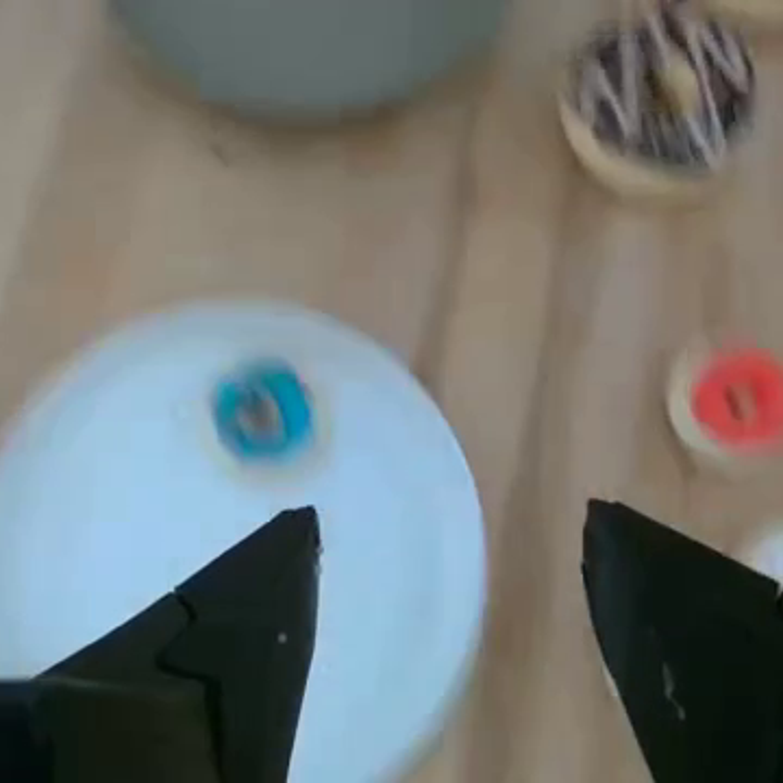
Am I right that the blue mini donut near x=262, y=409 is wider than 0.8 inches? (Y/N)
Y
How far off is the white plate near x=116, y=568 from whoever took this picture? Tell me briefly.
Roughly 11.0 inches from the viewpoint.
